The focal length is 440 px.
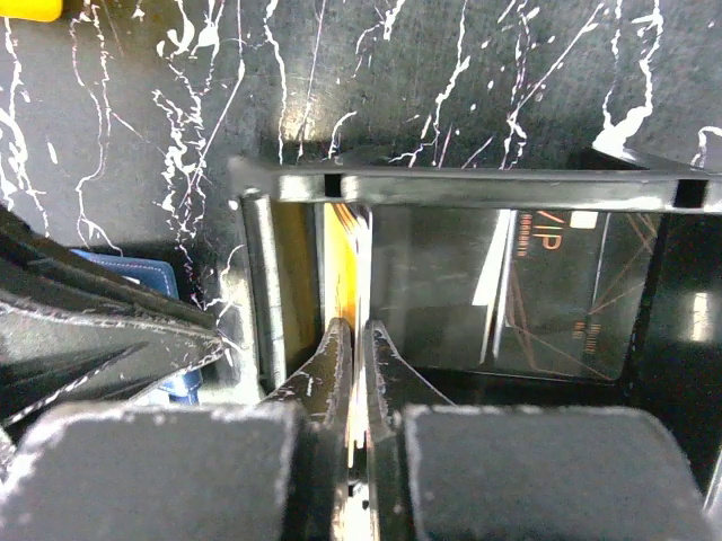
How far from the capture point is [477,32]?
0.170m

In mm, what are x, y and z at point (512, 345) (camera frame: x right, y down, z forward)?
(69, 33, 206)

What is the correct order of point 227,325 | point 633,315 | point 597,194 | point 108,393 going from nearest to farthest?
point 597,194
point 108,393
point 633,315
point 227,325

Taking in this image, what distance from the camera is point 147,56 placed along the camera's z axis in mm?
199

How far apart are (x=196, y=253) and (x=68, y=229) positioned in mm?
78

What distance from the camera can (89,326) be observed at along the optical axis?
0.149 meters

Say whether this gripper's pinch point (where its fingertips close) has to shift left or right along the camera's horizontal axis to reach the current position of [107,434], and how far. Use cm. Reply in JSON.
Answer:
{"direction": "left", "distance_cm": 1.8}

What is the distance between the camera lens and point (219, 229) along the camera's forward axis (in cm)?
22.3

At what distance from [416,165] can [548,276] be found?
0.247ft

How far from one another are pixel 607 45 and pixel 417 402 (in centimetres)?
15.8

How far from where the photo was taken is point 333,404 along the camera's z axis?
8.3cm

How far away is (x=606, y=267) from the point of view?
0.186 m

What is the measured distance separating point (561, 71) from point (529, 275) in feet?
0.271

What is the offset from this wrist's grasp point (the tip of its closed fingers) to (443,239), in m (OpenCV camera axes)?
(0.036, -0.035, 0.044)

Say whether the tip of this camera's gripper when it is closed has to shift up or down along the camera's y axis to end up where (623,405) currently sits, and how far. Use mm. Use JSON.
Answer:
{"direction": "down", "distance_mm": 39}

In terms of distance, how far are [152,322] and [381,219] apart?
101 millimetres

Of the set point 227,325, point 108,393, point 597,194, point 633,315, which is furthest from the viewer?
point 227,325

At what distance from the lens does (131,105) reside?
0.684 ft

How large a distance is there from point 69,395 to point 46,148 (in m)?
0.144

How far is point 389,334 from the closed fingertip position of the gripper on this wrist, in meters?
0.069

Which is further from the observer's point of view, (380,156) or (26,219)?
(26,219)

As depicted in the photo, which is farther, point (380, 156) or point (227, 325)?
point (227, 325)

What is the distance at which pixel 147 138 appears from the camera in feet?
0.698

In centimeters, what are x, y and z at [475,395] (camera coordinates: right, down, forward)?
(5.1, 5.6, 20.6)

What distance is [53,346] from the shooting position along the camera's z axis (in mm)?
146

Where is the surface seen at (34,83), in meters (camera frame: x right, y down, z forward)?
(-0.163, -0.094, 0.215)

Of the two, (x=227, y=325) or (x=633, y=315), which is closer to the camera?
(x=633, y=315)
